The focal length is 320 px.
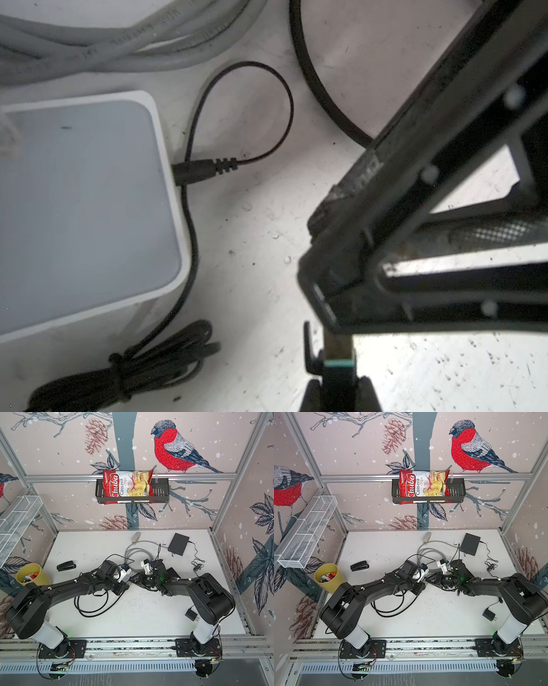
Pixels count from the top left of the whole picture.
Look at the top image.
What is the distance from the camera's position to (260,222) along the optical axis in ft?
0.494

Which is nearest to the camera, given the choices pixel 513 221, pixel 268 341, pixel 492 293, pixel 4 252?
pixel 492 293

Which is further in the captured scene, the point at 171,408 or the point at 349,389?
the point at 171,408

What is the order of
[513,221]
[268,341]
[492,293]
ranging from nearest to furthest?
[492,293] < [513,221] < [268,341]

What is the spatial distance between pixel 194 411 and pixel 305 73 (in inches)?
5.81

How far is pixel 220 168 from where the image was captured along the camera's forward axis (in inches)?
5.39

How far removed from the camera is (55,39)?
13.7 cm

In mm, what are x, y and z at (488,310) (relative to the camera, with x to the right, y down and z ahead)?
(38, 17, 51)

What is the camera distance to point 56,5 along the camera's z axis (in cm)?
15.4

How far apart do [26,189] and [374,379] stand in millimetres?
153

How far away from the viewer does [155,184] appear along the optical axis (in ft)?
0.413

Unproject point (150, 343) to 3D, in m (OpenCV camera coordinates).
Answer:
(-0.047, 0.051, 0.138)

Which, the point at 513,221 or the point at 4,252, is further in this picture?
the point at 4,252

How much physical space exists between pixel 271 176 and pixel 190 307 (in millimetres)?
63

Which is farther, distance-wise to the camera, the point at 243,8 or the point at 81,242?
the point at 243,8

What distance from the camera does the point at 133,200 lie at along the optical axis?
12.4cm

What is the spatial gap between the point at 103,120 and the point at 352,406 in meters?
0.120

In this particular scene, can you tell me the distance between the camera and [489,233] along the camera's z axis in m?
0.077

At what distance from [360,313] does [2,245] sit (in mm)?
115

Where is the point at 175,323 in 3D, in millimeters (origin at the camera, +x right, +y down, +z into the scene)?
(-38, 45, 141)

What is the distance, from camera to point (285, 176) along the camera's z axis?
155 mm

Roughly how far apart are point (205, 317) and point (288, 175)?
6.8cm

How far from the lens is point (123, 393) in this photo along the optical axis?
0.396ft
